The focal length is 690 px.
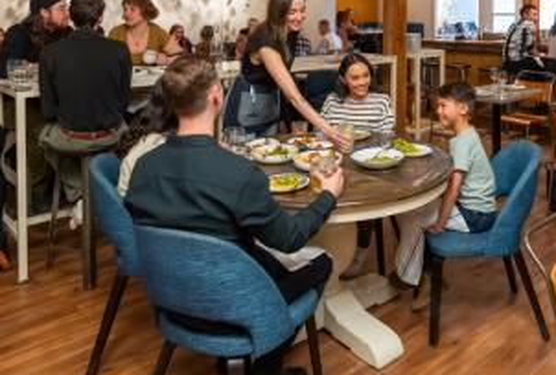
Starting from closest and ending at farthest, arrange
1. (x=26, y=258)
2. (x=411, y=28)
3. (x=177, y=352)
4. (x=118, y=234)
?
(x=118, y=234) → (x=177, y=352) → (x=26, y=258) → (x=411, y=28)

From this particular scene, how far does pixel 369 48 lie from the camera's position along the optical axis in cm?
1078

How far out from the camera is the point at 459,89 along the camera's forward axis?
3.09 m

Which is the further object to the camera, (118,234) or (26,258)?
(26,258)

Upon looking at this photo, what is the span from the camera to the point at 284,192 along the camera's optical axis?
2582 millimetres

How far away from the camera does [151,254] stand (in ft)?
6.54

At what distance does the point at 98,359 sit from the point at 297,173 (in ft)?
3.68

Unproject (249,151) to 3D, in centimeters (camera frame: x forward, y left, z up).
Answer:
(322, 12, 17)

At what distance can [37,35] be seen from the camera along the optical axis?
4.88 metres

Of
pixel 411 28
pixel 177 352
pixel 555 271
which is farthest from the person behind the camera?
pixel 411 28

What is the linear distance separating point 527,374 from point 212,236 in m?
1.58

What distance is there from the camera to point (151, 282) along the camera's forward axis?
208 centimetres

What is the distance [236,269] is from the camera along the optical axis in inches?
75.7

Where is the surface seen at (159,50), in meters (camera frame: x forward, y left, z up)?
(5.79, 0.96, 1.14)

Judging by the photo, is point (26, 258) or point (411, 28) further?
point (411, 28)

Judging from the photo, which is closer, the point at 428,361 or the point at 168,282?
the point at 168,282

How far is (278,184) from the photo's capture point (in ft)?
8.60

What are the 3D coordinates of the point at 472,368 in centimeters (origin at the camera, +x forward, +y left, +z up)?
(286, -82, -77)

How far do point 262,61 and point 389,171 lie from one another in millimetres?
1046

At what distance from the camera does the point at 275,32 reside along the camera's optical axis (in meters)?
3.54

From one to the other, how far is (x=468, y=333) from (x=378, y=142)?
3.39 ft

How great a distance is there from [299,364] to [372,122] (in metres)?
1.42

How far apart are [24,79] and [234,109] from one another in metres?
1.38
